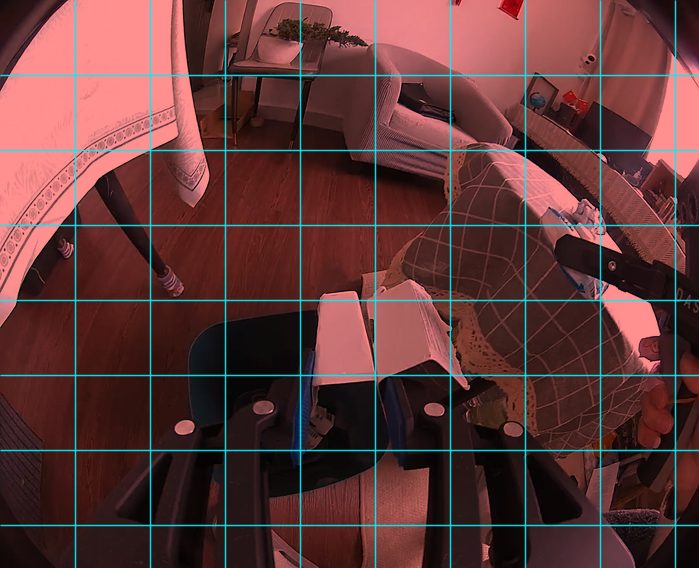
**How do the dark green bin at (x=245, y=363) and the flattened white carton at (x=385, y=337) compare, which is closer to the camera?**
the flattened white carton

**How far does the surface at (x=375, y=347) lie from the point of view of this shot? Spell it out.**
one hundred seventeen millimetres

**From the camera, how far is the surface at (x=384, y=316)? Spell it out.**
one hundred twenty-six millimetres

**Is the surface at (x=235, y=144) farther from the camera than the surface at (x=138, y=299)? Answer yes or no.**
yes

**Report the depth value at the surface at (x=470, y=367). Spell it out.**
two hundred fifty-four millimetres

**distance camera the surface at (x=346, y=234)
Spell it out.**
nine hundred eight millimetres

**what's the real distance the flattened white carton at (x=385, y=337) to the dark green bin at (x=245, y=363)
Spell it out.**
three hundred sixty-seven millimetres

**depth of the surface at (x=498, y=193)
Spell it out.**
two hundred forty-two millimetres

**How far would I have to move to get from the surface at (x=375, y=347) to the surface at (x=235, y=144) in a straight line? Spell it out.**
one thousand three hundred ninety-five millimetres

